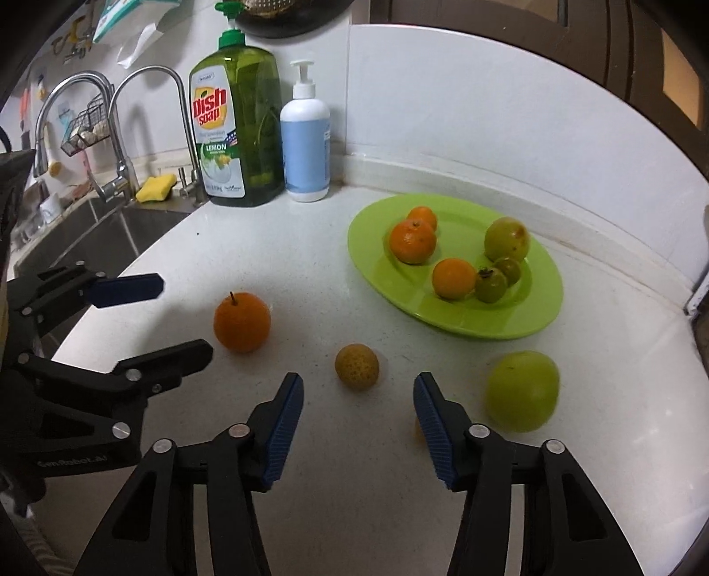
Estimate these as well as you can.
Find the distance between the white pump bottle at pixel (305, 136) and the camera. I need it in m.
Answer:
0.264 m from the camera.
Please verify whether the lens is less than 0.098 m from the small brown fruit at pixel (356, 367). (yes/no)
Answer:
No
